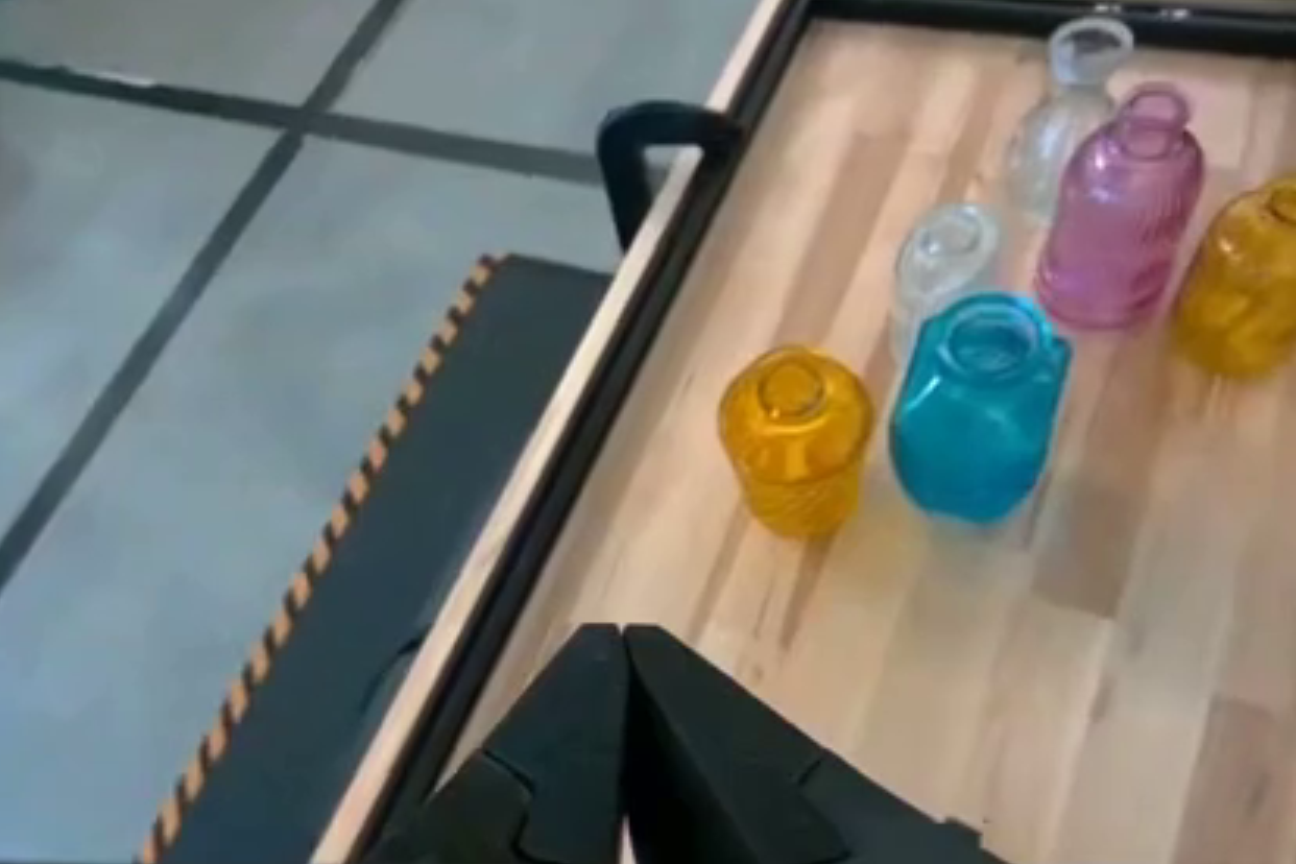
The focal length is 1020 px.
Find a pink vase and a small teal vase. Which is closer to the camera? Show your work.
Pink vase: at (1134, 173), depth ≈ 47.3 cm
Small teal vase: at (987, 374), depth ≈ 42.2 cm
Comparison: 42.2 < 47.3
Closer: small teal vase
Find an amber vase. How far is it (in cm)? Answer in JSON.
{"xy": [1278, 248], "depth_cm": 45.6}
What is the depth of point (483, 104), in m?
2.087
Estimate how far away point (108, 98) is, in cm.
246.0
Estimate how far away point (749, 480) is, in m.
0.492
